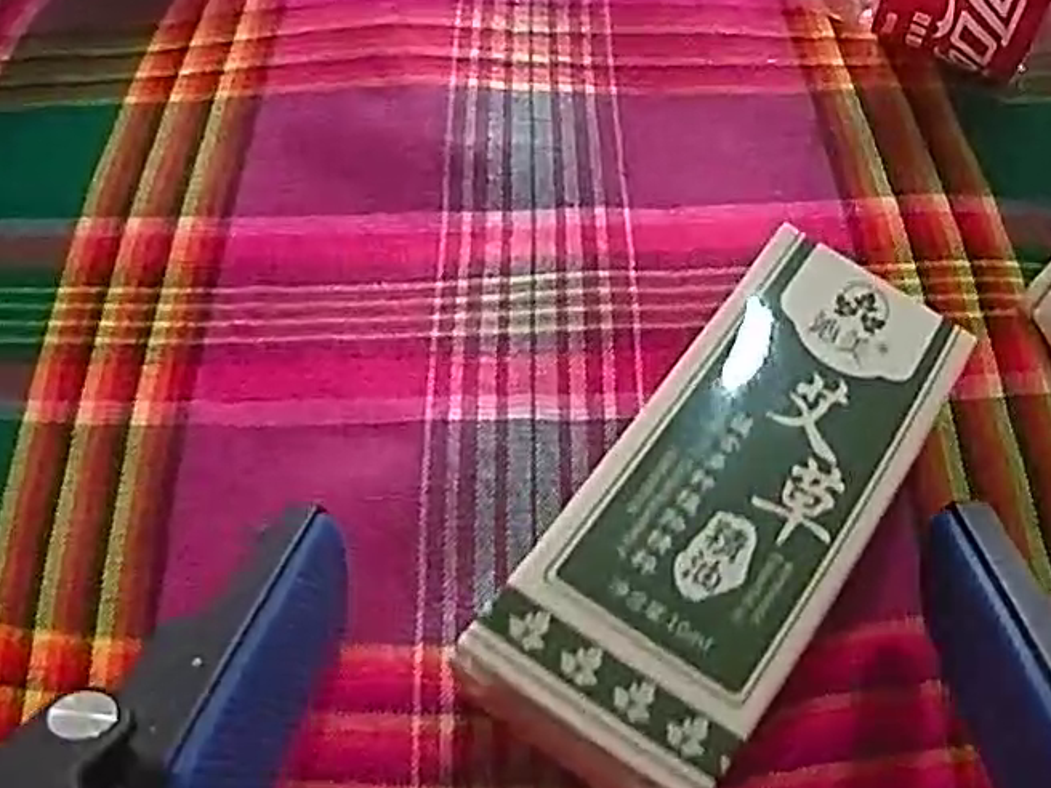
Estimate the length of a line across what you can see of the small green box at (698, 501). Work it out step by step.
Actual span ~ 2.9 cm
Opposite edges: (616, 444), (834, 596)
Apparent span = sqrt((834 - 616)**2 + (596 - 444)**2) = 266 px
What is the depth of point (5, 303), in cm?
14.9
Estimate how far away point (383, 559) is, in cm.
12.9
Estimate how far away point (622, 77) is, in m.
0.19
